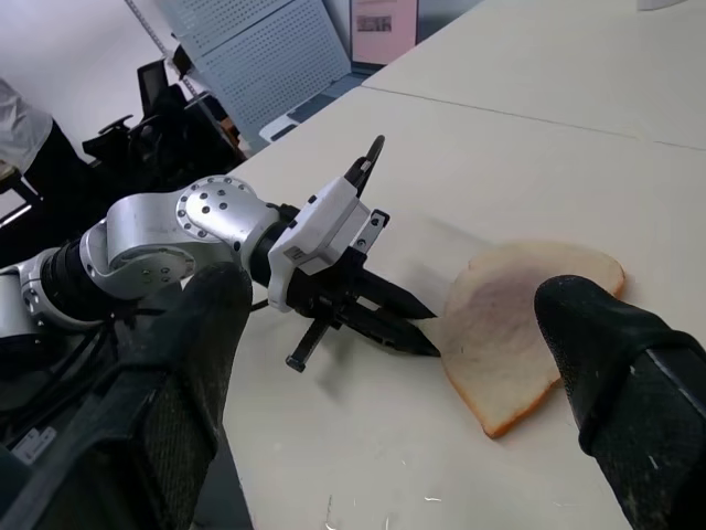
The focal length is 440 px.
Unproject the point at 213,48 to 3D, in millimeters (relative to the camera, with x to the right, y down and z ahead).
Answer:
(-429, -699, 1378)

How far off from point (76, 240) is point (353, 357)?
0.216 m

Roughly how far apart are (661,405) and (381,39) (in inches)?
47.24

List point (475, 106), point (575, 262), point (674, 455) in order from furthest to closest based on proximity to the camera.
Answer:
point (475, 106) → point (575, 262) → point (674, 455)

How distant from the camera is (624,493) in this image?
0.072m

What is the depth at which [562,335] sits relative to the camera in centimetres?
9.0

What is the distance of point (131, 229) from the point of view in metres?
0.284

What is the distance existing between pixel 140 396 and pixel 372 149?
0.863 feet

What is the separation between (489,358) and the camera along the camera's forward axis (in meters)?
0.242

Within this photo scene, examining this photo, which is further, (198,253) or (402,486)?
(198,253)

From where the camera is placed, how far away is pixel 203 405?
0.072m

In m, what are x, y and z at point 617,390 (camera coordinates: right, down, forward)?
(0.044, 0.020, 0.071)

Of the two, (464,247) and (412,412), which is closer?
(412,412)

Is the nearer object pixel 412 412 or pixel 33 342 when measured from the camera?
pixel 412 412

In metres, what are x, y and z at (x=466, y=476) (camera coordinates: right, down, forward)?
(0.058, 0.103, 0.215)

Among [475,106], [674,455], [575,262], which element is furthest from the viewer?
[475,106]

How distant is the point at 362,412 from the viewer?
26.9 cm

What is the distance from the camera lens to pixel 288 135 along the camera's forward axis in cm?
70.6

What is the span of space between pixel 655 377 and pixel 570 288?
30 mm

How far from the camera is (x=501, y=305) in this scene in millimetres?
265

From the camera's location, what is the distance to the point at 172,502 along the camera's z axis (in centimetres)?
6.5

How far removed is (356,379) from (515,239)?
0.502 feet

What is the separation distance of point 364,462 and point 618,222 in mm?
225
